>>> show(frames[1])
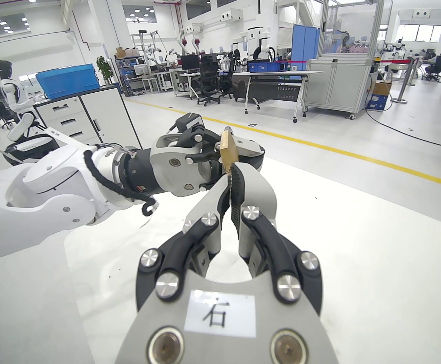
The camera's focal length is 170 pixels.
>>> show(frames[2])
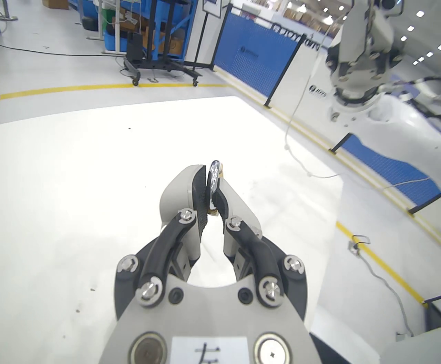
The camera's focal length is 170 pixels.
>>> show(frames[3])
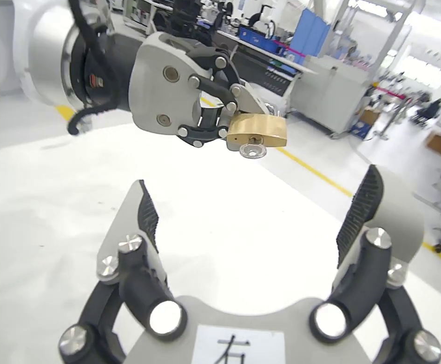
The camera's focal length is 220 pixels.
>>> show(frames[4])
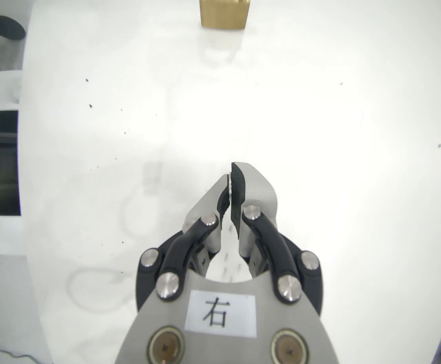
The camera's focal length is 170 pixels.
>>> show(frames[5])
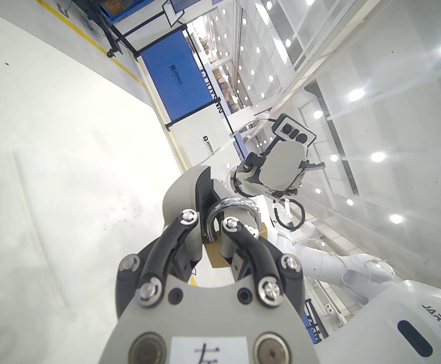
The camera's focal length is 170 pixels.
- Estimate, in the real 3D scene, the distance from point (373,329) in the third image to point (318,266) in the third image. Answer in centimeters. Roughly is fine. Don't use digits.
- Eleven centimetres.
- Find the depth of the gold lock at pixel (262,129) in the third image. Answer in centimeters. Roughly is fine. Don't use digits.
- Twenty centimetres.
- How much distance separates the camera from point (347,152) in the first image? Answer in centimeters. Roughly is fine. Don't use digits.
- One hundred eighty-six centimetres.
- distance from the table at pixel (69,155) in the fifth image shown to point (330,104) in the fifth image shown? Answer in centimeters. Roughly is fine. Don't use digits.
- Five hundred six centimetres.
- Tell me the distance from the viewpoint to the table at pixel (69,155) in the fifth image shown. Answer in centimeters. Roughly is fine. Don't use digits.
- Twenty-five centimetres.
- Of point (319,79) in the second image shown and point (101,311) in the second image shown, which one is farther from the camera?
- Point (319,79) in the second image shown.
